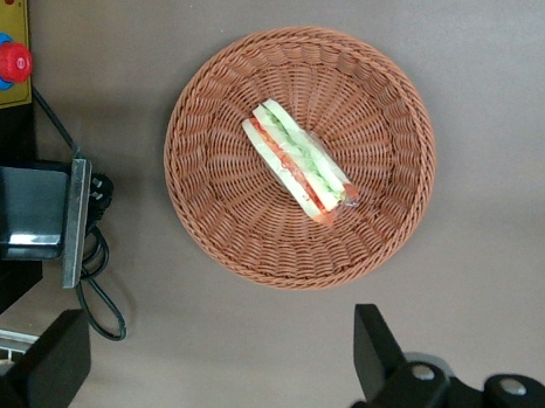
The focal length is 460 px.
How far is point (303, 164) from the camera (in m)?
0.45
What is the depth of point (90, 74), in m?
0.53
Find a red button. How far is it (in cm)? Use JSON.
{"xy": [14, 62], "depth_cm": 45.8}
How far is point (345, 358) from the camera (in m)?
0.61
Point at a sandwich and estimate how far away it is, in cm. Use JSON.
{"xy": [301, 163], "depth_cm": 44.7}
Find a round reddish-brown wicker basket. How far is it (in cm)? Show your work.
Location: (204, 219)
Edges: (164, 158), (435, 158)
Size in pixels = 435 − 164 = 271 px
Real size ≈ 29.4 cm
Distance from the camera = focal length × real size / size in pixels = 460 × 29.4 / 271 = 49.9 cm
